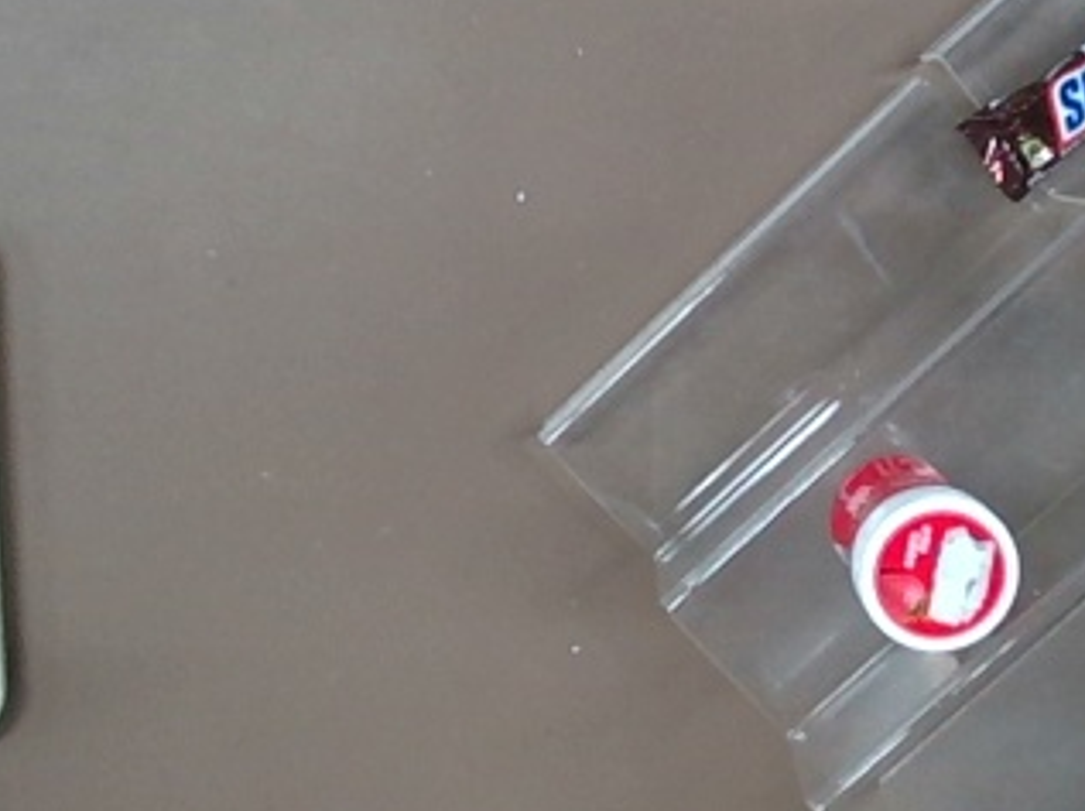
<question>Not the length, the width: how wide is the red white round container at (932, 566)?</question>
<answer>~1.8 inches</answer>
